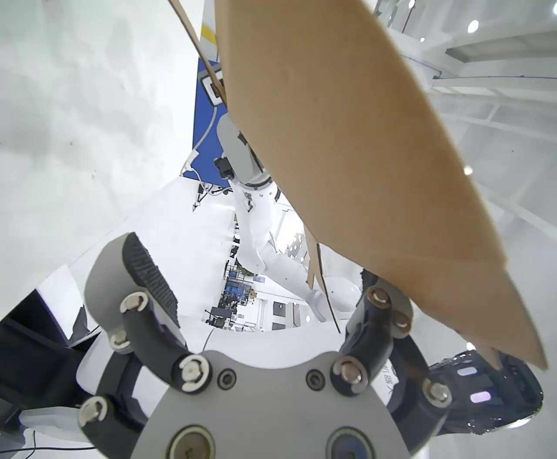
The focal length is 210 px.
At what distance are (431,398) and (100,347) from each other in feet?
1.571

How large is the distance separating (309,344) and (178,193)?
2.372m

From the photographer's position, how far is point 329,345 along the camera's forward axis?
0.394m

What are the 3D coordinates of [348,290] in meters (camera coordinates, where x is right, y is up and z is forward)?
(0.211, -0.152, 0.568)

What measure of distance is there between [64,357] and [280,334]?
2.085 ft

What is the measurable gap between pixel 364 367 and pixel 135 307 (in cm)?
7.7

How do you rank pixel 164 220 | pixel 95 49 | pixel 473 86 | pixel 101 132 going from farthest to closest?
1. pixel 473 86
2. pixel 164 220
3. pixel 101 132
4. pixel 95 49

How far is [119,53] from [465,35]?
6838 mm

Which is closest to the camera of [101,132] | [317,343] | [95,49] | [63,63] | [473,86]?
[63,63]

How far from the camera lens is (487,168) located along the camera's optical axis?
3.909m

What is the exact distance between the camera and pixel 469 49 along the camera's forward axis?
13.121ft

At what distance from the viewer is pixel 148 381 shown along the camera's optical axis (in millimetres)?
319

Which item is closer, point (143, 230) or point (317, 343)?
point (317, 343)

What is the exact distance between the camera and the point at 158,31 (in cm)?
31.7

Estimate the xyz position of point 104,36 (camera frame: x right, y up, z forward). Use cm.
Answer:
(-20.2, 24.1, 22.5)

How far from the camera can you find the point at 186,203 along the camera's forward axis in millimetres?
2739

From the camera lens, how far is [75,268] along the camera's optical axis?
106.8cm

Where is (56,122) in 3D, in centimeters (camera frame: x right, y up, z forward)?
(-23.0, 12.1, 20.3)

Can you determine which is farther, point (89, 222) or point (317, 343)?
point (317, 343)

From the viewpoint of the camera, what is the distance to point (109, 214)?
325mm

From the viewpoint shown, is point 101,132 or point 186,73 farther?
point 186,73

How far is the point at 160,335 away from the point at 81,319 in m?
0.993

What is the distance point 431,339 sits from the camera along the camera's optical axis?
4.122 metres
